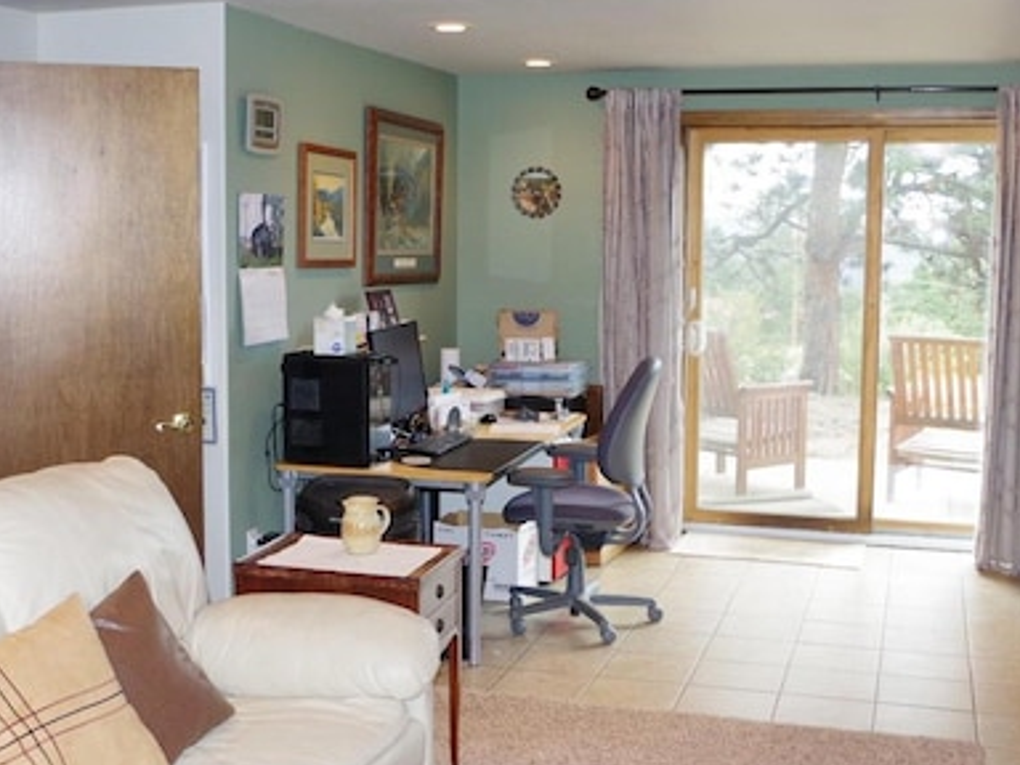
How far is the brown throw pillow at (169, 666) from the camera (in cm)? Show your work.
Endpoints: (107, 596), (204, 738)
True size ≈ 34.8 cm
Size in the image = √((204 − 107)² + (738 − 596)²) = 172 px
Focal length ≈ 1320 px
Depth = focal length × true size / size in the image = 1320 × 34.8 / 172 = 267.1 cm
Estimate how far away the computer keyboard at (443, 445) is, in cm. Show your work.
Endpoints: (406, 451), (471, 439)
True size ≈ 25.1 cm
Size in the image = √((471 − 406)² + (451 − 439)²) = 66 px
Depth = focal length × true size / size in the image = 1320 × 25.1 / 66 = 502.0 cm
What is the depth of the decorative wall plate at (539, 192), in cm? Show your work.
Endpoints: (536, 165), (536, 220)
True size ≈ 28.2 cm
Size in the image = 220 − 165 = 55 px
Depth = focal length × true size / size in the image = 1320 × 28.2 / 55 = 676.8 cm
